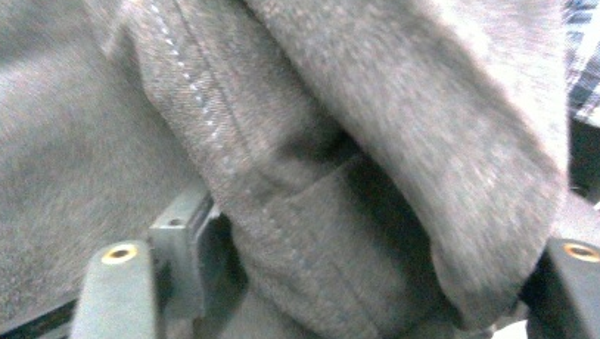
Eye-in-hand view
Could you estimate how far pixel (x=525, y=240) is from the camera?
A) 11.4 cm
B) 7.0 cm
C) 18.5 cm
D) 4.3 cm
B) 7.0 cm
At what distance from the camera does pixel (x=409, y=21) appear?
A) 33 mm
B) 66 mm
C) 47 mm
B) 66 mm
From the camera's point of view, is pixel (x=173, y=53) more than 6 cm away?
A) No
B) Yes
B) Yes
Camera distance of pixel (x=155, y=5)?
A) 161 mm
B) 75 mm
B) 75 mm
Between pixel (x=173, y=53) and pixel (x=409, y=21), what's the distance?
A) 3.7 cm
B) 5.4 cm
B) 5.4 cm
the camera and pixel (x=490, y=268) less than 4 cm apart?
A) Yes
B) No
B) No
